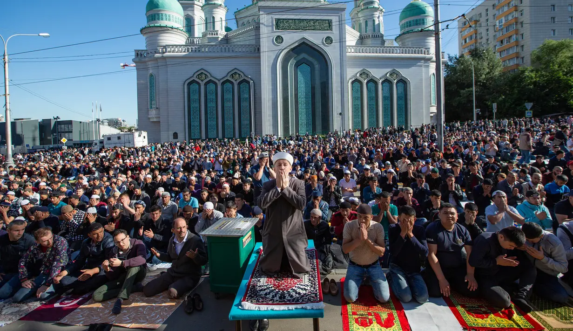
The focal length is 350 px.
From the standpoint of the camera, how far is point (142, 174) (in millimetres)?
10305

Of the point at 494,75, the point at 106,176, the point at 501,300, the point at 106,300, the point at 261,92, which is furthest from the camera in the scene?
the point at 494,75

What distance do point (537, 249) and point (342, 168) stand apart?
683 centimetres

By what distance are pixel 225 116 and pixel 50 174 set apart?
1624 cm

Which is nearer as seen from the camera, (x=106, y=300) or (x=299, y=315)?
(x=299, y=315)

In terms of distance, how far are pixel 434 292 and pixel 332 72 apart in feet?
85.5

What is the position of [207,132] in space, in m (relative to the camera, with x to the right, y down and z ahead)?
(-6.56, -2.76, 28.97)

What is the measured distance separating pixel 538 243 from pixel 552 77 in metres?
33.4

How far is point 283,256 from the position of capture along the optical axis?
12.4ft

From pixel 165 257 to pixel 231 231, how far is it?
1.43 meters

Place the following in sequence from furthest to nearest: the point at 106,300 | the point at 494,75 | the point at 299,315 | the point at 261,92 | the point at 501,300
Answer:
the point at 494,75
the point at 261,92
the point at 106,300
the point at 501,300
the point at 299,315

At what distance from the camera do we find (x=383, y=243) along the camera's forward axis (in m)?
4.23

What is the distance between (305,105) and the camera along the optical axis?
29.3 m

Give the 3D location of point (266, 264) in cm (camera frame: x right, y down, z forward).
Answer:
(-21, 106, 376)

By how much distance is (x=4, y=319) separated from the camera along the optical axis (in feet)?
13.8

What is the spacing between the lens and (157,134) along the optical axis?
29.6m

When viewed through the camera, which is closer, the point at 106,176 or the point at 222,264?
the point at 222,264

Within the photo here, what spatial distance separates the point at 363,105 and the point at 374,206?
25.3 metres

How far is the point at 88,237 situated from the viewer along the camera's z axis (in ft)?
18.7

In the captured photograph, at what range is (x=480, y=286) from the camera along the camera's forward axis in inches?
160

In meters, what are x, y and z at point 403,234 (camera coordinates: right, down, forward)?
(1.43, 0.84, 4.25)

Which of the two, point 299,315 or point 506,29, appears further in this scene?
point 506,29

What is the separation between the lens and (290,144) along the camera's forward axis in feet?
64.2
